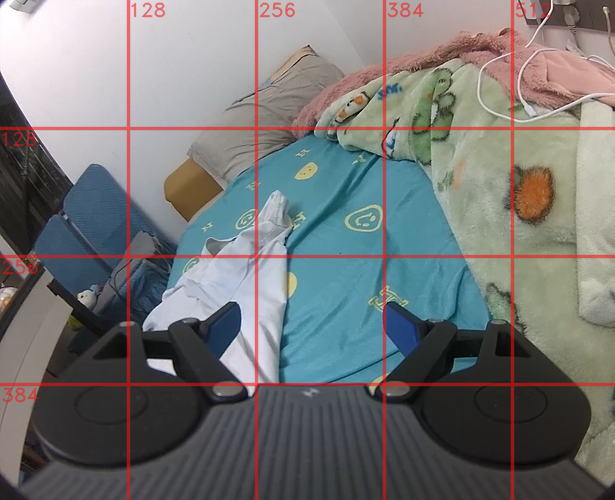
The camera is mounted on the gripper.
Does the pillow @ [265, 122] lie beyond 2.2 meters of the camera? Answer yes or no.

no

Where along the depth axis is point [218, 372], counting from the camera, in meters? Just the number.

0.062

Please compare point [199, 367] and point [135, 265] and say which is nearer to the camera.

point [199, 367]

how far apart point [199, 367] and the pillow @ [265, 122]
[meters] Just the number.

1.069

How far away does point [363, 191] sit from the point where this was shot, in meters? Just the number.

0.561

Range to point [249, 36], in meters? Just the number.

1.020

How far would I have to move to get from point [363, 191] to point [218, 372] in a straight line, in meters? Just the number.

0.529

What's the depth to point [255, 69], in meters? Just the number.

1.102

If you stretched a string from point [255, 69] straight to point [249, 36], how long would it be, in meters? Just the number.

0.171

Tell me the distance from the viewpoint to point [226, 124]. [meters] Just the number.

1.028

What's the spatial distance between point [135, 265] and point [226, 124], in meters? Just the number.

0.685

